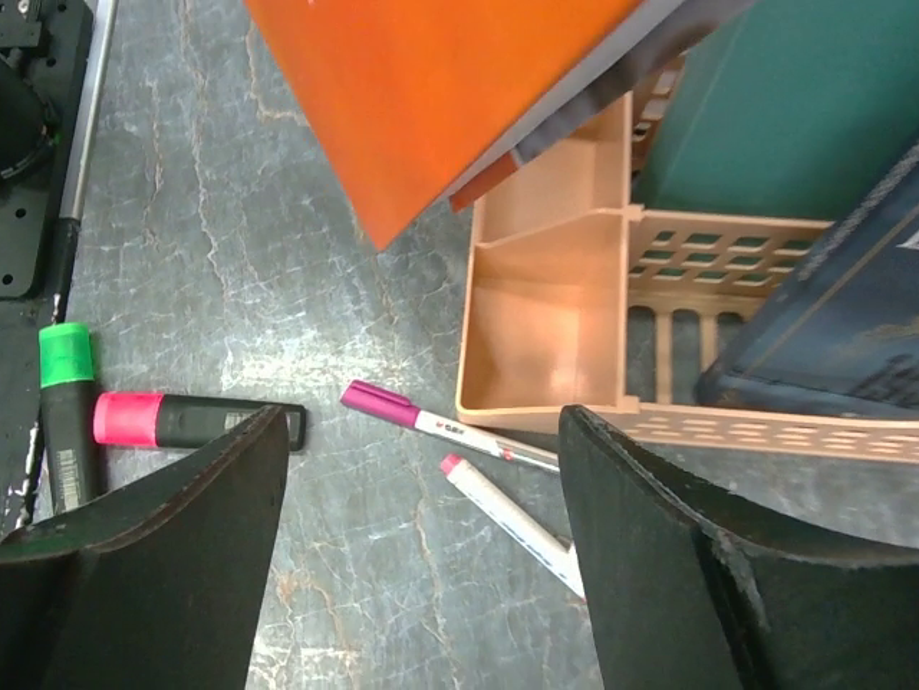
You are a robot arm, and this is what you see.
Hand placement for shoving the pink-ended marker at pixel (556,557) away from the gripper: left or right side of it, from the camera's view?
Left.

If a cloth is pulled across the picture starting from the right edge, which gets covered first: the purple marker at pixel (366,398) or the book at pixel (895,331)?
The book.

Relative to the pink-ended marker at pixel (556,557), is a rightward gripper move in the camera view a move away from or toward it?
Toward.

